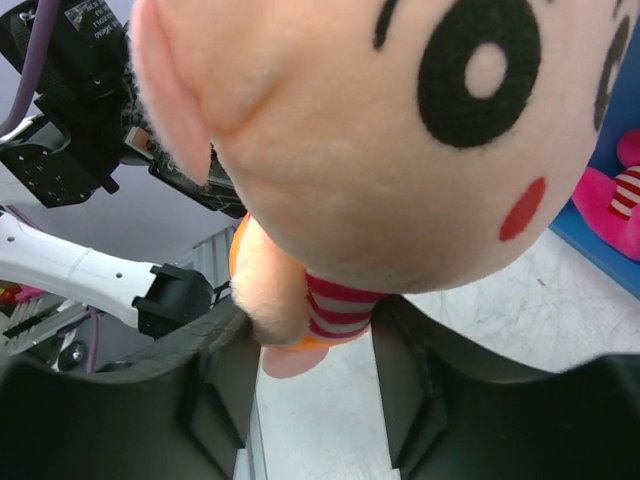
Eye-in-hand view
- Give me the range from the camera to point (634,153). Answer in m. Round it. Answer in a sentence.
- Point (634,153) lies at roughly 0.39 metres from the camera.
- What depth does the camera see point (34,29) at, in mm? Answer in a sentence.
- Point (34,29) lies at roughly 214 millimetres from the camera.
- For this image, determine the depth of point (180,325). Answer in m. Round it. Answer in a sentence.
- The z-distance from the camera to point (180,325) is 0.44 metres.
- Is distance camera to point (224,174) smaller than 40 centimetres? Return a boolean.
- True
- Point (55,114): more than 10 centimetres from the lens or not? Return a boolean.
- True
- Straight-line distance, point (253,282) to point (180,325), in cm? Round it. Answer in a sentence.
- Going straight from point (253,282) to point (180,325) covers 36 centimetres.
